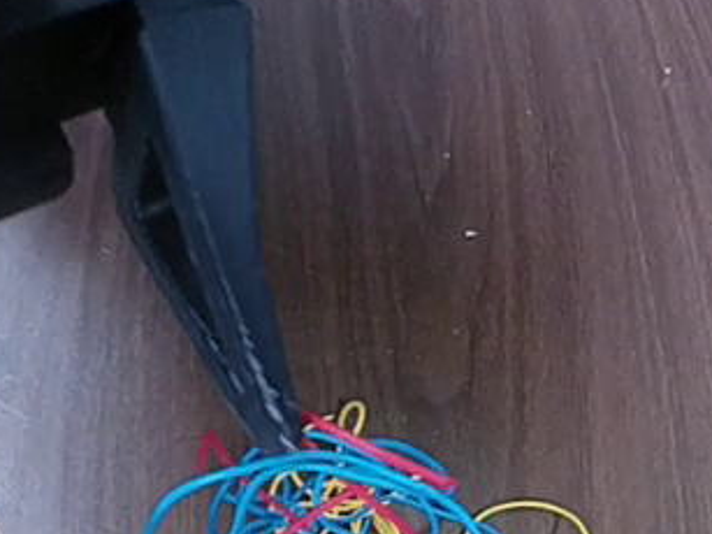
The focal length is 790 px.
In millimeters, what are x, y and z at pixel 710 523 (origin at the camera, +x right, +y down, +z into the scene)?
(158, 117, 318)

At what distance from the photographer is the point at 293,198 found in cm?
33.9

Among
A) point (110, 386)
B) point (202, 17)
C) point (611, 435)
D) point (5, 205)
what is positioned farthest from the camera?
point (611, 435)

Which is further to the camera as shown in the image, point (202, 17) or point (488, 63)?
point (488, 63)

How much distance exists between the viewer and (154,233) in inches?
6.17

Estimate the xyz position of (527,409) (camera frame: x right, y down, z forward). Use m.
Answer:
(0.072, 0.061, 0.324)

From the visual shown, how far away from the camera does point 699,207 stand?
14.39 inches

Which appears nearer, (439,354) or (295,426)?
(295,426)

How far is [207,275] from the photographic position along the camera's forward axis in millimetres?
125

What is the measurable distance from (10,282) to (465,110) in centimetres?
22.0

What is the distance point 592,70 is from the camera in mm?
382

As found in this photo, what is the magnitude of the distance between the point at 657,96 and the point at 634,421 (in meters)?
0.170

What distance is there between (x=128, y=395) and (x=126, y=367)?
11 mm

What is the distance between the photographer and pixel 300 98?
13.92 inches

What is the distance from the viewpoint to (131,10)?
11.9 centimetres

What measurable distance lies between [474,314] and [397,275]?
0.121 feet

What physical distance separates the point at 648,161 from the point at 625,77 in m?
0.048

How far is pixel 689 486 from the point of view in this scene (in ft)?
1.057

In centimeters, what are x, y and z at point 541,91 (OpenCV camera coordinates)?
(9.1, -8.6, 37.4)

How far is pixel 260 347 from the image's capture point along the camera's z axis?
126 mm

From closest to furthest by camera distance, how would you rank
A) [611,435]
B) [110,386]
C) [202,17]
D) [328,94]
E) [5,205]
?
[202,17] → [5,205] → [110,386] → [611,435] → [328,94]

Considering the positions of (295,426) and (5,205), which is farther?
(5,205)

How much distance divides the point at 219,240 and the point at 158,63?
29mm
